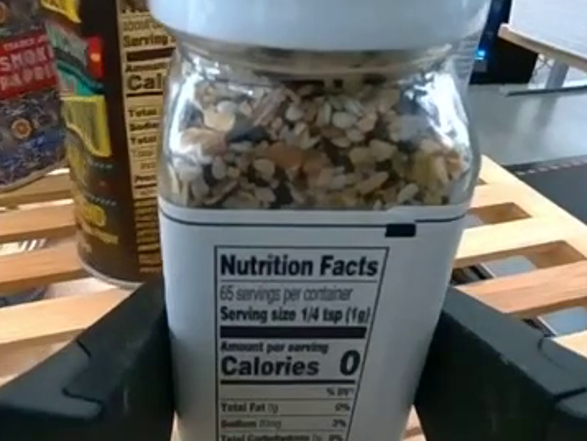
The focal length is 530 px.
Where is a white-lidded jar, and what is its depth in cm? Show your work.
Pixel: (316, 199)
Edge pixels: (160, 213), (464, 213)
Span in pixels = 464 - 160 = 304 px
Actual span ≈ 4.0 cm
Depth = focal length · actual span / span in pixels = 530 · 4.0 / 304 = 7.0 cm
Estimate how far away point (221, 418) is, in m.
0.086
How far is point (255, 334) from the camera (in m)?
0.077
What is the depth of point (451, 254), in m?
0.072
